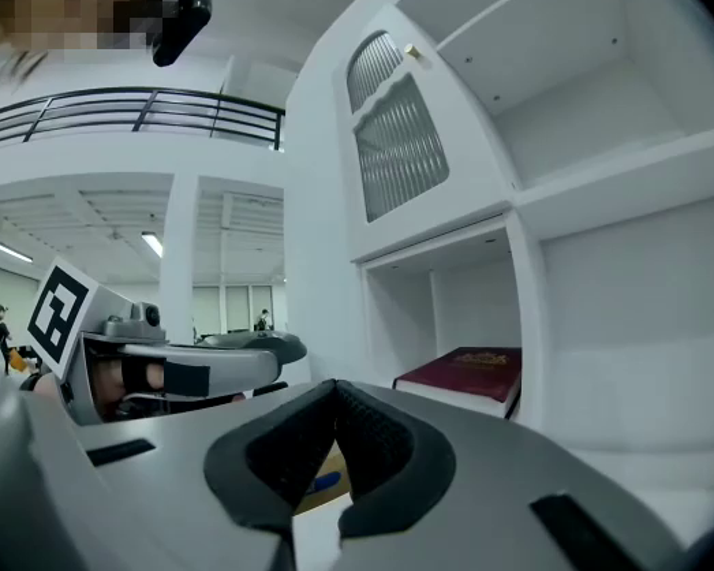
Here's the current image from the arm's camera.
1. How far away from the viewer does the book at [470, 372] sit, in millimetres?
The camera is 284mm from the book at [470, 372].
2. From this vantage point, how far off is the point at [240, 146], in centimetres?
About 154.0cm from the camera.
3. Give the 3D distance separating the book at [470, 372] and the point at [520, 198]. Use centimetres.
My estimate is 24.4cm.
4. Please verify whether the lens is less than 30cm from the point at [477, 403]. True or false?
True
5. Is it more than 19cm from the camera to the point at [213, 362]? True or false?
False
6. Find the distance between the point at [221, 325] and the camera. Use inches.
Roughly 161.8in from the viewpoint.
